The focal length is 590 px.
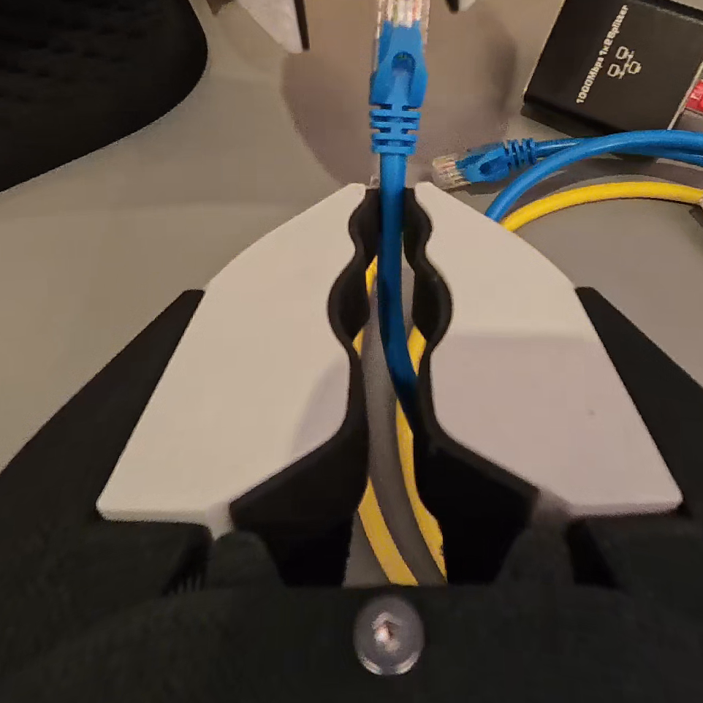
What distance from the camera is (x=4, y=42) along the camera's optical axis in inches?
10.47

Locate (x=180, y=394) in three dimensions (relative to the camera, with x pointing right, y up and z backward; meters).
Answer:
(-0.022, -0.004, -0.082)

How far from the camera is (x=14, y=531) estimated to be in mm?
71

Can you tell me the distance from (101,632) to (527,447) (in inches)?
1.82

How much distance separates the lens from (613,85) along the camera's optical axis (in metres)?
0.196

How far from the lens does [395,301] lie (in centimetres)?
14.0

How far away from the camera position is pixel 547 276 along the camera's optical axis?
0.312 feet

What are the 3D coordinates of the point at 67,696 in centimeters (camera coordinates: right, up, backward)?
(-2.2, -2.5, -5.6)

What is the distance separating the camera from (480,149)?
0.711ft

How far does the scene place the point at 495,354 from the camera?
0.084 meters

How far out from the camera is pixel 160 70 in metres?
0.249

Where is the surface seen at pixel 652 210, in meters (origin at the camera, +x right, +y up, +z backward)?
(0.114, 0.055, -0.206)

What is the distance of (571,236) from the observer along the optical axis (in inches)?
8.21

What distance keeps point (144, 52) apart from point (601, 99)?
0.653ft
